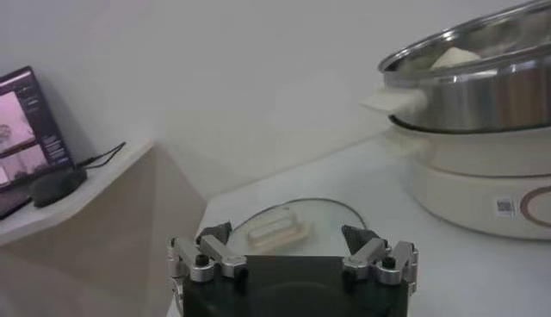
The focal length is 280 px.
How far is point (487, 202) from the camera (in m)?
0.314
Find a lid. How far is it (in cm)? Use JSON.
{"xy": [295, 228], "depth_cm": 43.9}
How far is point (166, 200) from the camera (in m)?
0.767
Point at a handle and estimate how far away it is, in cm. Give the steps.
Pixel: (391, 102)
Edge pixels: (363, 101), (427, 101)
Apparent size = 427 − 363 = 64 px
Actual size ≈ 8.0 cm
Depth = focal length × actual size ÷ apparent size = 280 × 8.0 ÷ 64 = 35.0 cm
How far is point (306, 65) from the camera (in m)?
0.659
